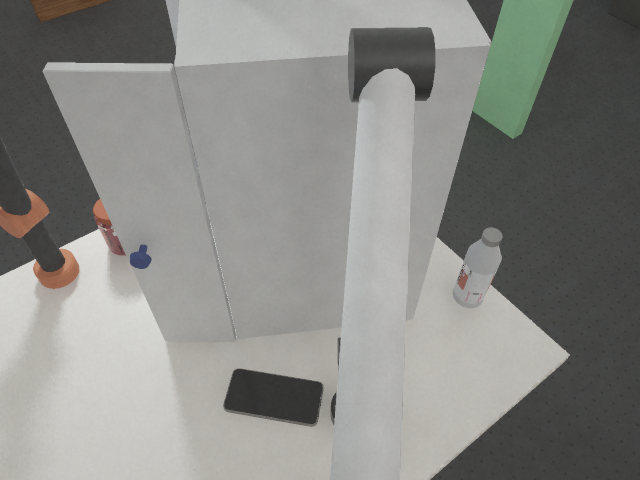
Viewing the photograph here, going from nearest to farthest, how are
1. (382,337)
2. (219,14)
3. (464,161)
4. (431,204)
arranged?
(382,337), (219,14), (431,204), (464,161)

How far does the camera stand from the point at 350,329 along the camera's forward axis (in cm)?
35.5

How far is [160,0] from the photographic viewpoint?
9.966 feet

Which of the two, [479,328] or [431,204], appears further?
[479,328]

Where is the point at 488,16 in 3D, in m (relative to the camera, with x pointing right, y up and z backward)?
(0.925, 1.227, -2.960)

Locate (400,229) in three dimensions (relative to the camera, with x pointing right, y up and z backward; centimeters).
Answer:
(5.6, 0.7, -37.2)

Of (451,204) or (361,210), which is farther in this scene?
(451,204)

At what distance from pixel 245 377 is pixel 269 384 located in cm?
4.2

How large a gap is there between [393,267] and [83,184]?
6.709 ft

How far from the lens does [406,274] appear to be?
37.0 centimetres

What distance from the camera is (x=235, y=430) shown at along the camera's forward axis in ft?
2.733

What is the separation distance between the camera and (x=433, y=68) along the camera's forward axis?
1.341 feet

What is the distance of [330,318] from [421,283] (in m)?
0.166

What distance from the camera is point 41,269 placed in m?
0.976

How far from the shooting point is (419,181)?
2.229 feet

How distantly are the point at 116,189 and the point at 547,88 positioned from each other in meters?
2.424

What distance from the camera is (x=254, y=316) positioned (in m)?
0.880
